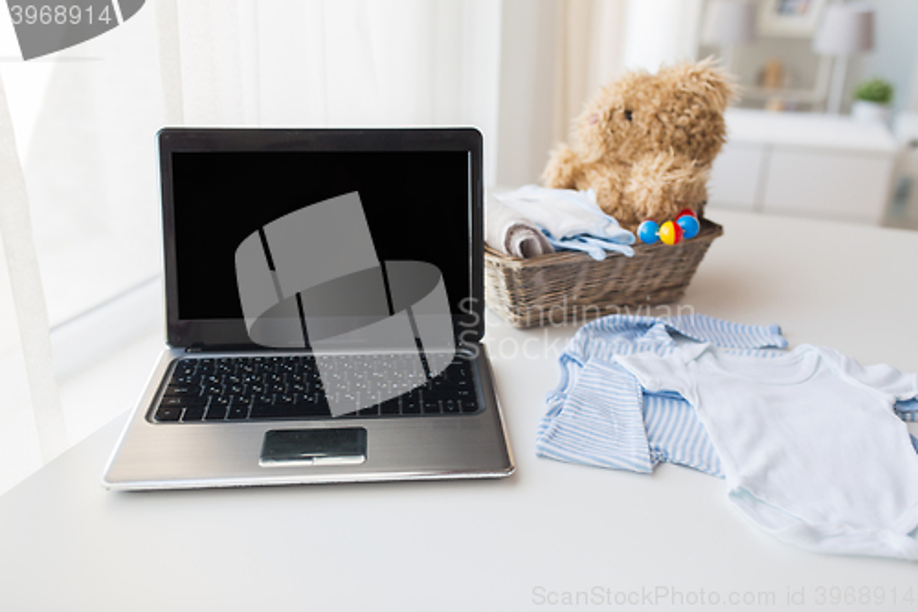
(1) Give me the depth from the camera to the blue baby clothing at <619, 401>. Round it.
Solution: 91 centimeters
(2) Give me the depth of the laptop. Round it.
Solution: 96 centimeters
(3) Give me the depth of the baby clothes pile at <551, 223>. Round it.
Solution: 108 centimeters
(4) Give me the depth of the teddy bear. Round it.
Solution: 116 centimeters
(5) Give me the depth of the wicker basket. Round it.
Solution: 107 centimeters
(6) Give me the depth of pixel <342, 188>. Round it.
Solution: 95 centimeters
